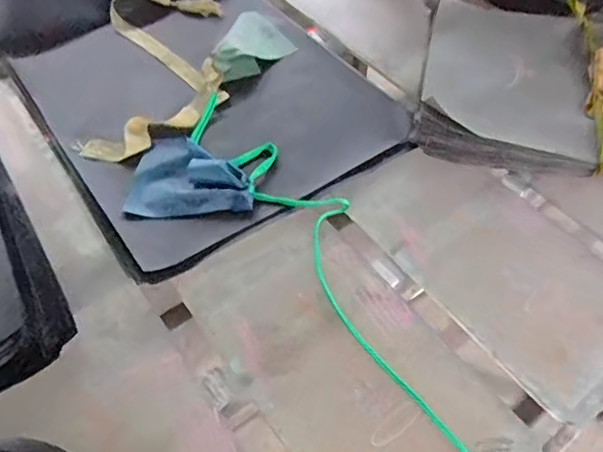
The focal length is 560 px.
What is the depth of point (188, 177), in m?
0.70
